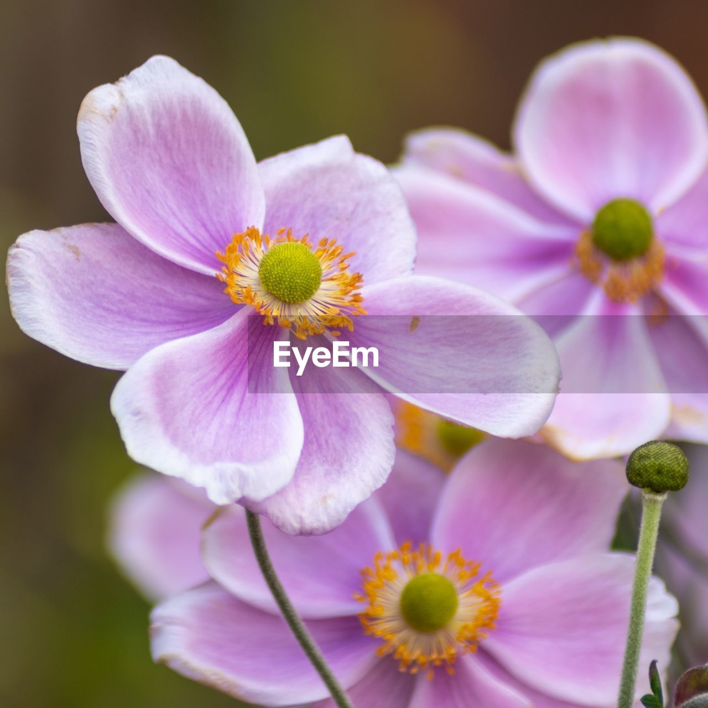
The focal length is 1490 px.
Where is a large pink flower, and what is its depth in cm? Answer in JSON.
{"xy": [301, 290], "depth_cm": 16.9}
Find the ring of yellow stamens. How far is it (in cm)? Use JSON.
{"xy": [293, 280], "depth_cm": 16.9}
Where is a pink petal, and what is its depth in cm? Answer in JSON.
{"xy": [107, 293], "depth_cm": 16.7}
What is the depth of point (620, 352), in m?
0.204
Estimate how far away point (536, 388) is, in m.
0.164
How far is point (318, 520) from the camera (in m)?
0.154
